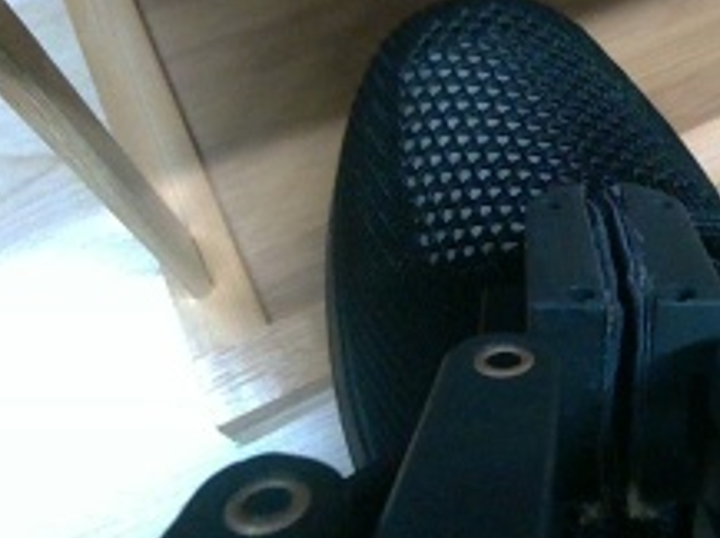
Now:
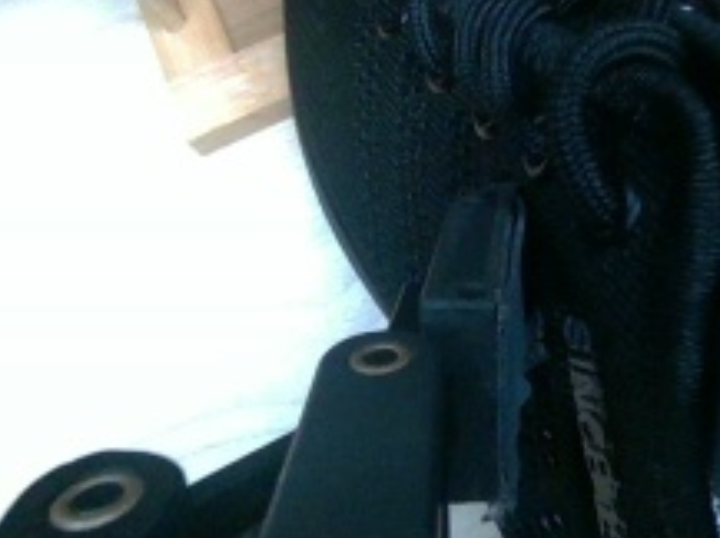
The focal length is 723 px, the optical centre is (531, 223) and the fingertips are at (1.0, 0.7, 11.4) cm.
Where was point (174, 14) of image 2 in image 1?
[199, 278]
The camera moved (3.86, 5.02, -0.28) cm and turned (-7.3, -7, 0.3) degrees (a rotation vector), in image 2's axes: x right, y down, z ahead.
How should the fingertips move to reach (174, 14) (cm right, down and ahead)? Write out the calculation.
Match in image 1: (199, 278)
Lens distortion: small
Without the rotation = (199, 278) rotated by (7.3, 7, -0.3) degrees = (301, 187)
Parallax in y = 187 − 14 = 173 px
Pixels from centre = 187 − 223 = -36 px
Depth = (focal length × move down − pixels from centre × move ahead) / parallax = (723 × 5.02 − (-36) × (-0.28)) / 173 = (3629.46 − 10.08) / 173 = 3619.38 / 173 = 20.9 cm
Right of the camera = (x − centre x) × depth / focal length = (174 − 531) × 20.9 / 723 = -10.3 cm
Down from the camera = (y − centre y) × depth / focal length = (14 − 223) × 20.9 / 723 = -6.0 cm
From the fingertips = (right, down, depth) − fingertips = (-10.3, -6.0, 20.9) − (1.0, 0.7, 11.4) = (-11.3, -6.7, 9.5) cm
Between the fingers? no
